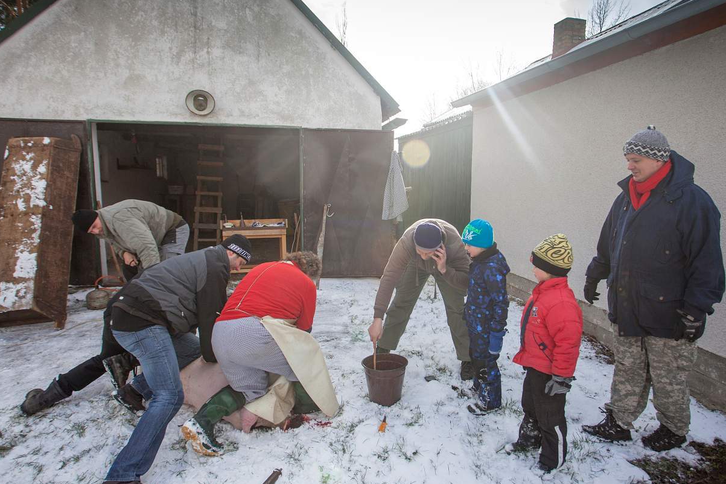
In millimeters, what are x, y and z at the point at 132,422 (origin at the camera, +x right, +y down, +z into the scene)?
(-1722, 1357, 3186)

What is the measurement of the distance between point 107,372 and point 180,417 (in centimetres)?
106

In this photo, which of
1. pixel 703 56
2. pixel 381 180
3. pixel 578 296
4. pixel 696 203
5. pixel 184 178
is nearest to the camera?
pixel 696 203

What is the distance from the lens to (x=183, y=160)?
13.0m

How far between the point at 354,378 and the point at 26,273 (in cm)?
463

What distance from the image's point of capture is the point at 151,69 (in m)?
6.99

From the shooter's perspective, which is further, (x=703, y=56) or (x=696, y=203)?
(x=703, y=56)

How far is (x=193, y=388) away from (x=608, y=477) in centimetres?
291

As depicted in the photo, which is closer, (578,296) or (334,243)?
(578,296)

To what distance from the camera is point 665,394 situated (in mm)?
2521

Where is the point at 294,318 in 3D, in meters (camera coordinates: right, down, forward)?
(-0.50, 0.56, 3.05)

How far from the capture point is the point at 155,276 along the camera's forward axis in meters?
2.80

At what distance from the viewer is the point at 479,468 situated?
2568mm

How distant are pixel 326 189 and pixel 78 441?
211 inches

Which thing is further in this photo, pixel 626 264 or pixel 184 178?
pixel 184 178

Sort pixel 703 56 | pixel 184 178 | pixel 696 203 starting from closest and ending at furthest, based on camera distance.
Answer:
1. pixel 696 203
2. pixel 703 56
3. pixel 184 178

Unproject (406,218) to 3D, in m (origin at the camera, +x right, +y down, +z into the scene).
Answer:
(1.24, -0.68, 11.36)

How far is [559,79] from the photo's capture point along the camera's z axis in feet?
16.5

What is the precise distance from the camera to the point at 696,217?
228cm

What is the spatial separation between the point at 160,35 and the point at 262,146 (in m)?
5.24

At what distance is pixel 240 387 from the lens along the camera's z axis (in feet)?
9.49

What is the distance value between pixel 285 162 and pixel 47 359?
29.4 feet

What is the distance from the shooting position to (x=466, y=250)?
134 inches
